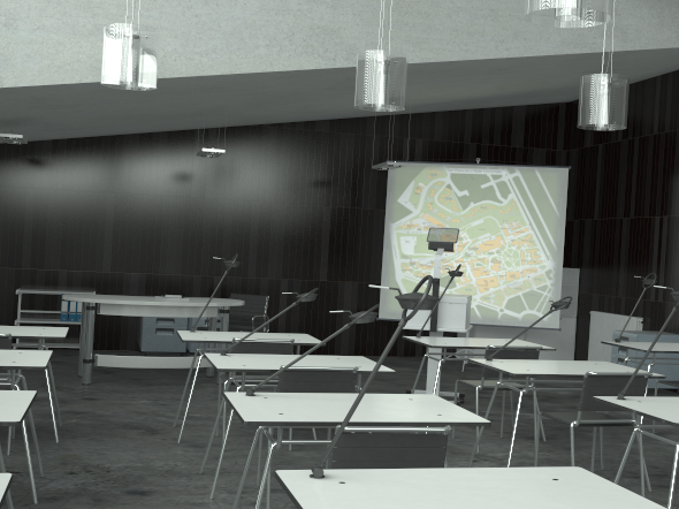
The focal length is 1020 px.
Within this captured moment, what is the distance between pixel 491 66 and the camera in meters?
8.66

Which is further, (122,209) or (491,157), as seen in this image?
(491,157)

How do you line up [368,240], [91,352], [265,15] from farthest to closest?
[368,240]
[91,352]
[265,15]

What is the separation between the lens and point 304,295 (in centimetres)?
543

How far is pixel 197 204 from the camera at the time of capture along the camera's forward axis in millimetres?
11681

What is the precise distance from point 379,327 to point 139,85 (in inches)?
240

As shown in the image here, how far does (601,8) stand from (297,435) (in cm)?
379

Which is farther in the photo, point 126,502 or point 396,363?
point 396,363

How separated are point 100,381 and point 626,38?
5387mm

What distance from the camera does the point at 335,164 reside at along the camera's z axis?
1203cm

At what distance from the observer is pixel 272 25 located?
7816 millimetres

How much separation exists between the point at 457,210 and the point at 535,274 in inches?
44.2

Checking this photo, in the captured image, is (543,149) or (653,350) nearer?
(653,350)

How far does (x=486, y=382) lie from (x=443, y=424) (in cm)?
324

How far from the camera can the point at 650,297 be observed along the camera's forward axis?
10.5m

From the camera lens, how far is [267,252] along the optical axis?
11862mm

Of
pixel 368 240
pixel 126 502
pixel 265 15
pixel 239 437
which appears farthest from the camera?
pixel 368 240

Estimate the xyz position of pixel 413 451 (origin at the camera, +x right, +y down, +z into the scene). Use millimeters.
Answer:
(243, 646, 3327)

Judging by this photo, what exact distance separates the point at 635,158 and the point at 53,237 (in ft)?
21.0

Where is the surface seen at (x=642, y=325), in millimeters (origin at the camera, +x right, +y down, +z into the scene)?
(3199, 747, 10621)

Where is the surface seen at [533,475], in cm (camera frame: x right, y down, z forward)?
(54, 61, 281)

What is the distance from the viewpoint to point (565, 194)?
11098 mm

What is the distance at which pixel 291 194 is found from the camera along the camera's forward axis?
1192cm
